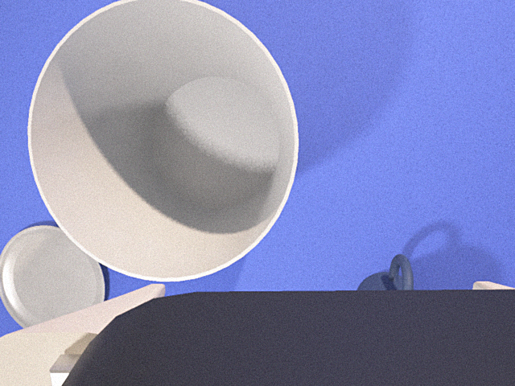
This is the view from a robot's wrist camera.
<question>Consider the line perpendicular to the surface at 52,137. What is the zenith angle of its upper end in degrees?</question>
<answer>approximately 83 deg</answer>
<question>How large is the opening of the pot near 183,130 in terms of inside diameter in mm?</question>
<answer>approximately 212 mm</answer>
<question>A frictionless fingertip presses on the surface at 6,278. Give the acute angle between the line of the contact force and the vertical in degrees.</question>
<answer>approximately 23 deg</answer>
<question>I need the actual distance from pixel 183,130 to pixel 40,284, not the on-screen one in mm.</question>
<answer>approximately 289 mm</answer>
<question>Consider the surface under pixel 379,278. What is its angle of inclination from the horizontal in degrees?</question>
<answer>approximately 90 deg</answer>
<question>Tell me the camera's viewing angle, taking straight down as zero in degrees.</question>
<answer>approximately 11 deg</answer>
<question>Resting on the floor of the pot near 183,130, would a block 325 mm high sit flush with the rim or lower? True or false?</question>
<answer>false</answer>
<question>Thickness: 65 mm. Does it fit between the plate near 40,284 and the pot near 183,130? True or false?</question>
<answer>true</answer>
